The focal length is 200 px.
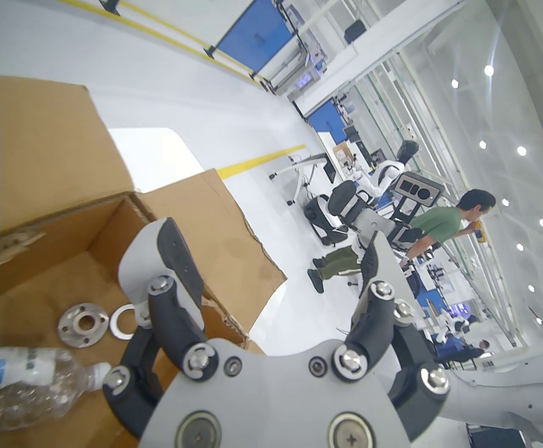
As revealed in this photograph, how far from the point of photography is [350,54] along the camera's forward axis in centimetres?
402.8

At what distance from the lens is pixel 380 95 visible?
16.399ft

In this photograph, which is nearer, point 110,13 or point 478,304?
point 110,13

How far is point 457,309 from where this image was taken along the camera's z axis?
13.201 ft

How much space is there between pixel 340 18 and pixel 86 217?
251.74 inches

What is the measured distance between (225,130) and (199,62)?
1000 mm

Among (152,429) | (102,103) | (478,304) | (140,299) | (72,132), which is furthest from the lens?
(478,304)

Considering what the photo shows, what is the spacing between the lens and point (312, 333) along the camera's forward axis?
175.5 centimetres

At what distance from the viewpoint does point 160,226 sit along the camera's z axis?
94mm

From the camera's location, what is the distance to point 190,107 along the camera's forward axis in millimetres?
1834

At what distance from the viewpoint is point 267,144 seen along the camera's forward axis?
2.919 metres

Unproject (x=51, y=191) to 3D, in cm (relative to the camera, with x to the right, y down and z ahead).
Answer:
(-18.9, -2.8, 15.9)

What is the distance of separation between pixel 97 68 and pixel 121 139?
1390mm

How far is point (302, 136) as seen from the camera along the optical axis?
4560mm

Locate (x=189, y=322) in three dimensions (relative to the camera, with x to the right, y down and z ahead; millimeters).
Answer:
(-31, 36, 72)

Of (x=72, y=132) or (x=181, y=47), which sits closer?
(x=72, y=132)

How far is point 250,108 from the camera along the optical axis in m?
2.989

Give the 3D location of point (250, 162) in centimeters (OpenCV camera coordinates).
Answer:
(-26.8, -70.3, 230.6)

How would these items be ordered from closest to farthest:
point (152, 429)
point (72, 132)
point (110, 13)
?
1. point (152, 429)
2. point (72, 132)
3. point (110, 13)

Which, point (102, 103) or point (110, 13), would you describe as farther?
point (110, 13)

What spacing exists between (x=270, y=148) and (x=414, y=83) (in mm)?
4589

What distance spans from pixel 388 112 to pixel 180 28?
5118mm

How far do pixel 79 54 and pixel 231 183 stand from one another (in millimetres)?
1297
